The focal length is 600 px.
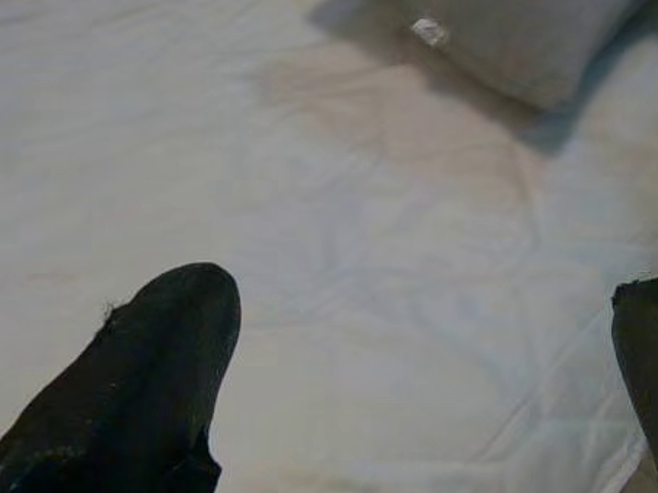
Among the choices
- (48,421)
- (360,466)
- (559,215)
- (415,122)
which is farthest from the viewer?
(415,122)

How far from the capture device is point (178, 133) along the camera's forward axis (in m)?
0.495

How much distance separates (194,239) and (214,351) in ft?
1.126

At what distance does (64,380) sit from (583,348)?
0.317 meters

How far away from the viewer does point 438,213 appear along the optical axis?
389 mm

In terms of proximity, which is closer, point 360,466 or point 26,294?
point 360,466

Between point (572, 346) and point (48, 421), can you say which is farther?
point (572, 346)

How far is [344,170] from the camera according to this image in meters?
0.428

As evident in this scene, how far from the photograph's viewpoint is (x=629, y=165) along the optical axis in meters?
0.380

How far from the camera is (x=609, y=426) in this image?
31.7cm

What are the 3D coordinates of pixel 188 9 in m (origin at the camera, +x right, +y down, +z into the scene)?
(-0.137, -0.233, 0.600)

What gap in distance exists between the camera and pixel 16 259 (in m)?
0.455

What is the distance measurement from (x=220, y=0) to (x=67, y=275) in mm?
317

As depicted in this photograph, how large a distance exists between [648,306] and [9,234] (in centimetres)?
48.3

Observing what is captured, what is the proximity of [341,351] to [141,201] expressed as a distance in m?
0.207

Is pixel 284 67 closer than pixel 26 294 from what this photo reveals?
No

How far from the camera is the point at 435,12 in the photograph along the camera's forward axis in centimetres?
38.7

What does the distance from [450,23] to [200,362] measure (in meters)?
0.352

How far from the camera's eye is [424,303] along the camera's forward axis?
1.166 ft

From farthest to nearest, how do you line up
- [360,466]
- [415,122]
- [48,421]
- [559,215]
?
1. [415,122]
2. [559,215]
3. [360,466]
4. [48,421]

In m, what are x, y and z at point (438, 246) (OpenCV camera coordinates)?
(0.070, 0.000, 0.375)

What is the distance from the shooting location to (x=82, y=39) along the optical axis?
2.005ft

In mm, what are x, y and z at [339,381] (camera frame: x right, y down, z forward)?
(7, 77, 338)
